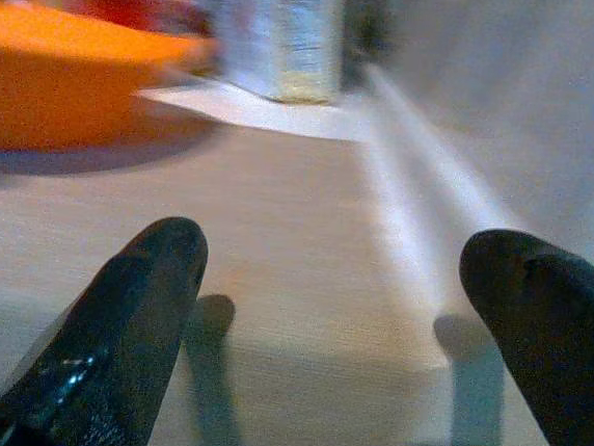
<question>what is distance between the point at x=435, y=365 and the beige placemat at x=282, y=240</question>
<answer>~7.7 cm</answer>
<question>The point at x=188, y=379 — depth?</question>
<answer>~13.1 cm</answer>
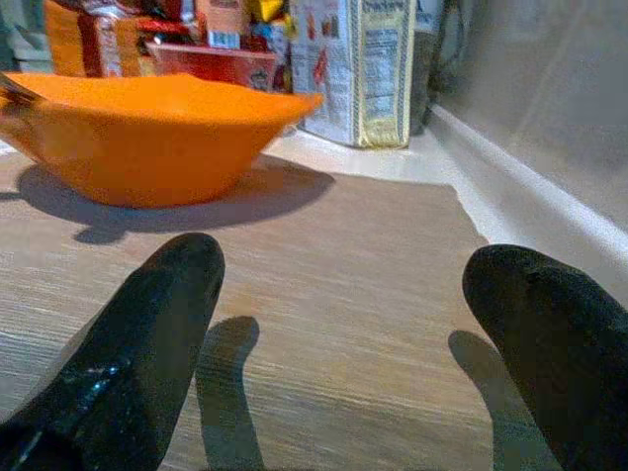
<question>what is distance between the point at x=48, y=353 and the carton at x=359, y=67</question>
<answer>~36.1 cm</answer>
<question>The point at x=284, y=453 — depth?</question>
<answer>~11.9 cm</answer>
